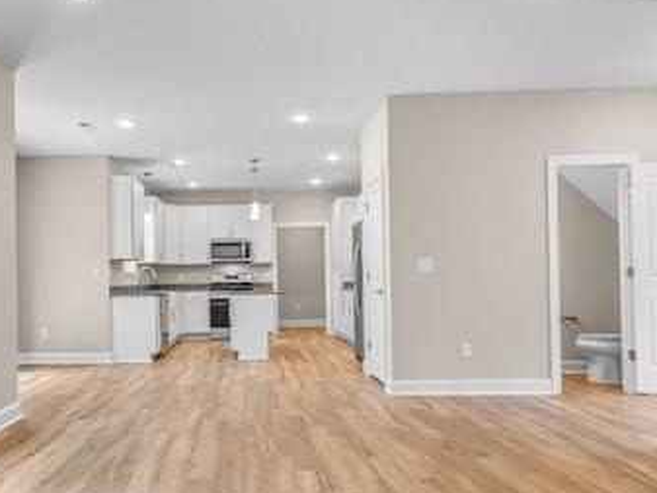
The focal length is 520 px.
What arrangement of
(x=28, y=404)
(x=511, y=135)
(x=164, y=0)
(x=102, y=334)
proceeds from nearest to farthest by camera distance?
(x=164, y=0) < (x=28, y=404) < (x=511, y=135) < (x=102, y=334)

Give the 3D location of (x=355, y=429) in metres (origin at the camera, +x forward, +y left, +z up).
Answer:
(3.57, -0.16, -1.27)

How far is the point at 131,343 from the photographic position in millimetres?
6273

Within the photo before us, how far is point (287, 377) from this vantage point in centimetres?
555

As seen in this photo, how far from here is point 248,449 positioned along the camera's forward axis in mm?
3040

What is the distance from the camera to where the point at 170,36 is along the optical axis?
3408mm

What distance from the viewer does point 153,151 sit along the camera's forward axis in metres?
6.30

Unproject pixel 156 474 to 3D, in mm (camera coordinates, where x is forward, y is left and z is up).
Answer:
(2531, 912, -1212)

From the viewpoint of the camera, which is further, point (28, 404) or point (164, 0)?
point (28, 404)

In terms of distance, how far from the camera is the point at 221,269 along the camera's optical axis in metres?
9.25

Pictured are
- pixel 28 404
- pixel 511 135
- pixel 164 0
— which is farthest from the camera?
pixel 511 135

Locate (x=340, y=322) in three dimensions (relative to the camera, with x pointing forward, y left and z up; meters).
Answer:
(9.24, -0.12, -1.36)

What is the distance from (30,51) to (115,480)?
2923 millimetres

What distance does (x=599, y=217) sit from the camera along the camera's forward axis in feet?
21.2

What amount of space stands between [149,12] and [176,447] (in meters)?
2.65

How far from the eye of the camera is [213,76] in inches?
164

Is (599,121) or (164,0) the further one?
(599,121)

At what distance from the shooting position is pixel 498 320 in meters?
4.91

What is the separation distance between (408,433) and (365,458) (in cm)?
64

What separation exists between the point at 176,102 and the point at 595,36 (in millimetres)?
3201

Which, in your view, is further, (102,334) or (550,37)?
(102,334)

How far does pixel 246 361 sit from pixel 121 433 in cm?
340

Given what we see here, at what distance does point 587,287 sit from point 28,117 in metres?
6.18
